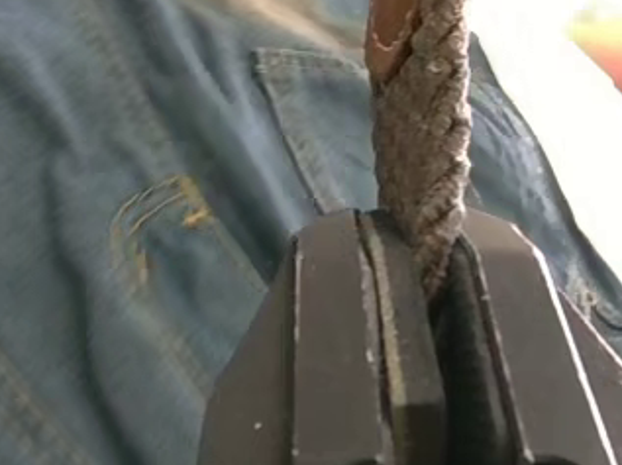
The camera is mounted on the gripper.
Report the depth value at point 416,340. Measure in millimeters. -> Around 65 millimeters.
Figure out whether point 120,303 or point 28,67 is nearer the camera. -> Point 120,303.
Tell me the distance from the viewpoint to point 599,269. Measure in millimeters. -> Around 397 millimeters.
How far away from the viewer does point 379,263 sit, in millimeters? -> Around 72 millimeters.
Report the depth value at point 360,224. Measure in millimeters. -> Around 78 millimeters.
